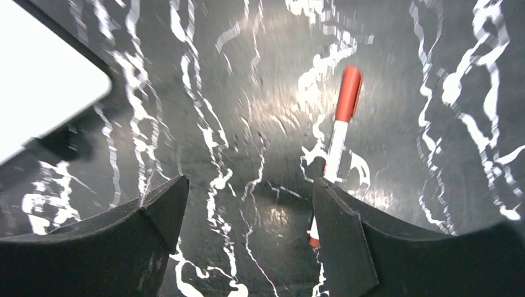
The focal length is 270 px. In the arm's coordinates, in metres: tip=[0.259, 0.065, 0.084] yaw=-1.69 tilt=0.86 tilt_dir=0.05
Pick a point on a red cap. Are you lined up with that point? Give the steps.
Red cap: pixel (350, 94)
Going straight down, the gripper lands at: (269, 169)
Offset right in the image ≈ 0.064 m
Offset up in the image ≈ 0.060 m
Image right, in the arm's axes = (cos(yaw), sin(yaw)) = (cos(-1.69), sin(-1.69)) = (-0.119, -0.993)
Image up, in the arm's axes = (-sin(yaw), cos(yaw)) = (0.993, -0.119)
Move = offset right * image right + offset up * image up = 0.064 * (-0.119, -0.993) + 0.060 * (0.993, -0.119) = (0.052, -0.071) m
Target = tip + move = (0.259, 0.065) + (0.052, -0.071) = (0.311, -0.006) m
Distance to move = sqrt(0.052^2 + (-0.071)^2) = 0.088 m
Lined up (within 0.02 m)? 0.088 >= 0.02, so no
